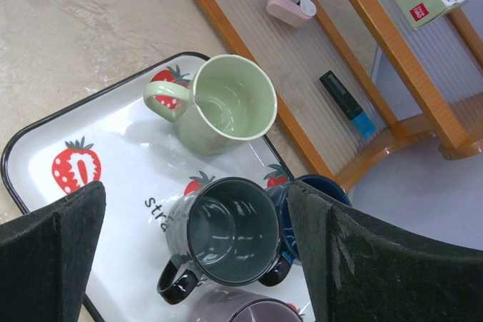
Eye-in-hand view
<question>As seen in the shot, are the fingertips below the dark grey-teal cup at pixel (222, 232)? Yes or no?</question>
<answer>no</answer>
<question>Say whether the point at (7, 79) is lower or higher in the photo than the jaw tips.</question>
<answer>higher</answer>
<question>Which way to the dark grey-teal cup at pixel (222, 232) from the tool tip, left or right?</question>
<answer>right</answer>
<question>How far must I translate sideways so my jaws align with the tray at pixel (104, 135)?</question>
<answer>left 9.9 cm</answer>
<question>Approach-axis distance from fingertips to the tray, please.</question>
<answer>~14.0 cm</answer>
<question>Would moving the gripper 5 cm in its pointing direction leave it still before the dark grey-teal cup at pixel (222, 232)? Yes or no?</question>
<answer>yes</answer>
